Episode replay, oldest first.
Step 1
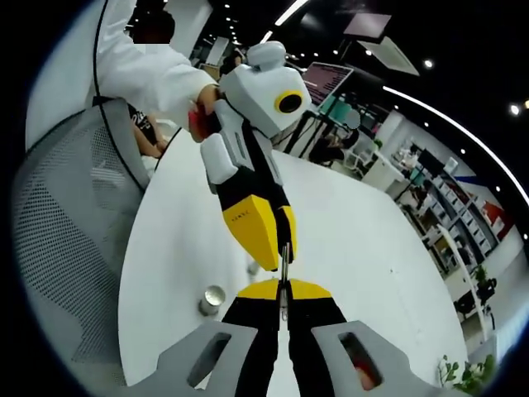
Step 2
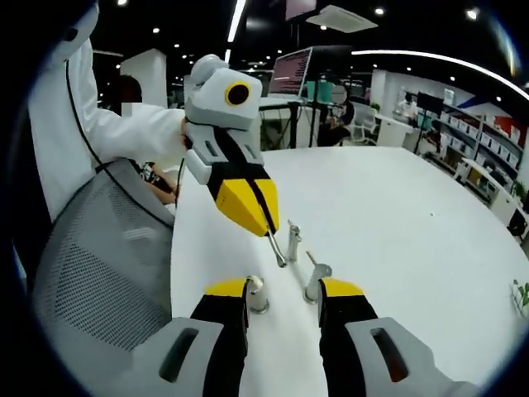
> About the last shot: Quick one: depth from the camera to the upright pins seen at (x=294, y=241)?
0.220 metres
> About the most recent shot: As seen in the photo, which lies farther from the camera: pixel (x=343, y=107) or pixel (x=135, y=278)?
pixel (x=343, y=107)
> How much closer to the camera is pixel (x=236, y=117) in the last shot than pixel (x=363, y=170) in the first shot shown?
3.177 metres
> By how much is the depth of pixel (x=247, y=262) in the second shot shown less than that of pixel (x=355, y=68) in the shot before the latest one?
1.137 metres
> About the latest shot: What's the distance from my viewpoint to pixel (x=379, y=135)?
2.856 metres
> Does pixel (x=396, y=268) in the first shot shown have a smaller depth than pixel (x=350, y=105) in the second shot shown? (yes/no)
yes
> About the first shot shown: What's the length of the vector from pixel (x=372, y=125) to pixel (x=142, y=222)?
6.228 metres
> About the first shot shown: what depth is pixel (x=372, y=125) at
4.743 metres
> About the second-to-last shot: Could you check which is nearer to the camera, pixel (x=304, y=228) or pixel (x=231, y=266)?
pixel (x=231, y=266)
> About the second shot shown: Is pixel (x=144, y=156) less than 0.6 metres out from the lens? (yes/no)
yes
